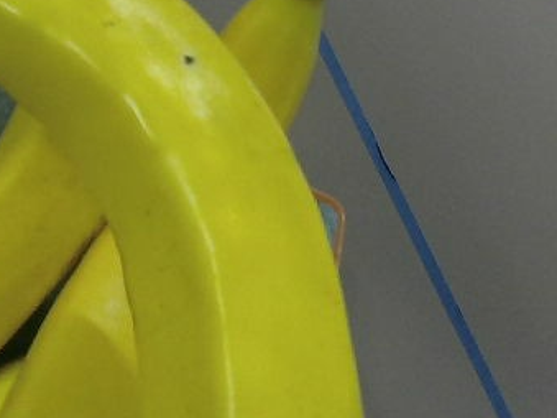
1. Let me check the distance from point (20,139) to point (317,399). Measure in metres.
0.120 metres.
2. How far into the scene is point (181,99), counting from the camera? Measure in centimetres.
13.3 centimetres.
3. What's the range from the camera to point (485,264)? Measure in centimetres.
45.0 centimetres.
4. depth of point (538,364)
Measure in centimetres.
45.7 centimetres.
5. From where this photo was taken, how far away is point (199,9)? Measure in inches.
14.3 inches.
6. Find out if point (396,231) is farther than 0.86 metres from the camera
No.
